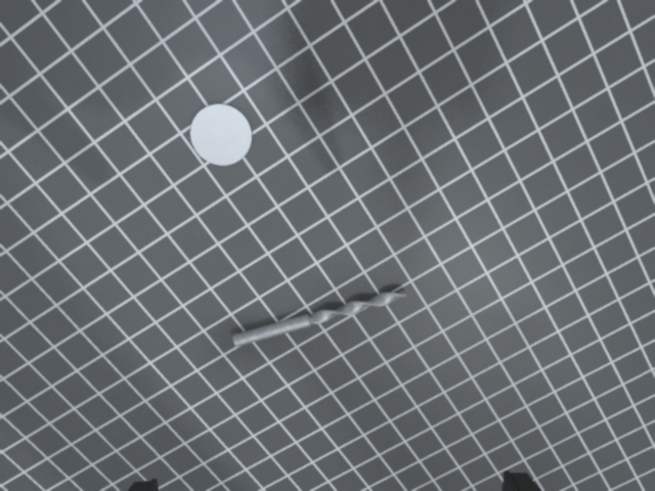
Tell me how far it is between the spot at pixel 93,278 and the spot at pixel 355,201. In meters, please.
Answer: About 0.111 meters.
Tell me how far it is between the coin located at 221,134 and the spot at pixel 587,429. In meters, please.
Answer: About 0.216 meters.
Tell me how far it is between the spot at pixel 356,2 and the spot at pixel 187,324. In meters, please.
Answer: About 0.143 meters.
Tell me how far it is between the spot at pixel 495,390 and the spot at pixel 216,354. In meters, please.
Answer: About 0.128 meters.
